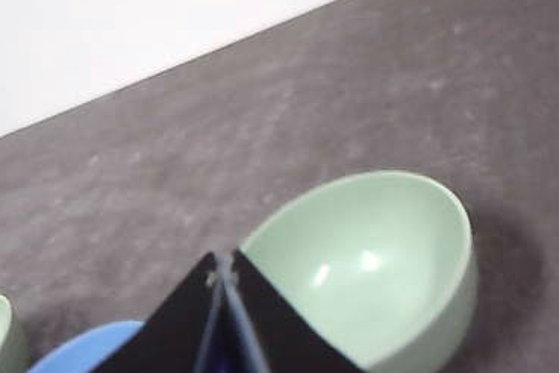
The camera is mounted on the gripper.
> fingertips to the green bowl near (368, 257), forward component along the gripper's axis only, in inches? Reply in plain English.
The forward offset of the green bowl near (368, 257) from the gripper's fingertips along the tool axis is 8.9 inches.
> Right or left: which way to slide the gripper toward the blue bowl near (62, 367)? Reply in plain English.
The side of the gripper that the blue bowl near (62, 367) is on is the left.
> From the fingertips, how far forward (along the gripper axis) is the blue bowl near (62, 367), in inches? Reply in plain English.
The approach-axis offset between the TCP and the blue bowl near (62, 367) is 8.2 inches.
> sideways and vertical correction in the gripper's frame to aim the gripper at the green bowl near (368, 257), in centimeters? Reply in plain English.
In the end effector's frame, pointing the fingers straight at the green bowl near (368, 257) calls for a shift of 8.4 centimeters to the right and 13.4 centimeters down.
